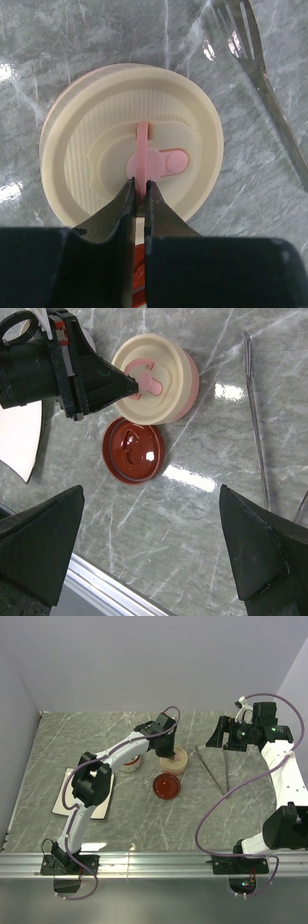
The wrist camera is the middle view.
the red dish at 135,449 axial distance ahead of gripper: 0.20 m.
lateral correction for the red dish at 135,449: Left.
